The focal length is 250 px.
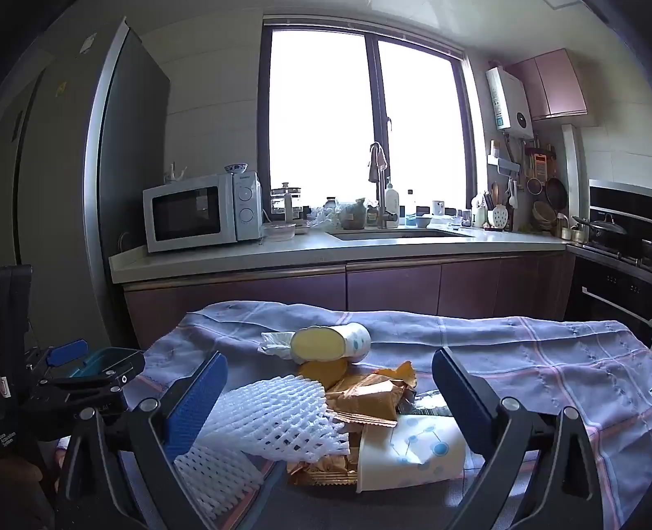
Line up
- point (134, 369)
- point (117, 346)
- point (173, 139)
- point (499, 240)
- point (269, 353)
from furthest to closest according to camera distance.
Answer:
point (173, 139)
point (499, 240)
point (117, 346)
point (269, 353)
point (134, 369)

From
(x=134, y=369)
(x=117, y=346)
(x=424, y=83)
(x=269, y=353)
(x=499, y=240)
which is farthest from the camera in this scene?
(x=424, y=83)

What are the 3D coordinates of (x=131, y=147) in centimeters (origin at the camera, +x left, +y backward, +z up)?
(76.5, -69.6, 48.1)

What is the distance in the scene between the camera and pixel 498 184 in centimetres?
137.4

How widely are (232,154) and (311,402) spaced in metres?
1.235

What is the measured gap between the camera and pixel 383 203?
1222 mm

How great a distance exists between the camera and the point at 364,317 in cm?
42.2

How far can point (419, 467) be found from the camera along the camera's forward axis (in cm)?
11.7

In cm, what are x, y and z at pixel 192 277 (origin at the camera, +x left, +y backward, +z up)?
(38.4, -65.5, -3.0)

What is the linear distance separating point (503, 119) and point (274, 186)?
1655mm

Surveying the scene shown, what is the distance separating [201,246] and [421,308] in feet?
2.677

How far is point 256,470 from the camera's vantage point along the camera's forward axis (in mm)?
135

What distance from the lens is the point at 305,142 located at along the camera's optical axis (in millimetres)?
1291

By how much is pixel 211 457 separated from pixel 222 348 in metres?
0.211

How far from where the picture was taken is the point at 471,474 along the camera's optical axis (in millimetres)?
126

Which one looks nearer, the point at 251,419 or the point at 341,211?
the point at 251,419

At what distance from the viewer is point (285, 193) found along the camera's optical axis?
1080 millimetres

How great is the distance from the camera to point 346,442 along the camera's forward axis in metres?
0.130

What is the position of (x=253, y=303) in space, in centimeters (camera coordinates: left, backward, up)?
(14.4, -48.6, -7.6)

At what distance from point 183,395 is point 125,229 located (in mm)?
943

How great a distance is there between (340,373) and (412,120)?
5.365 feet

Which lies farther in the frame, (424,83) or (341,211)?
(424,83)

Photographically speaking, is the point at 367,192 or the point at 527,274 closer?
the point at 527,274
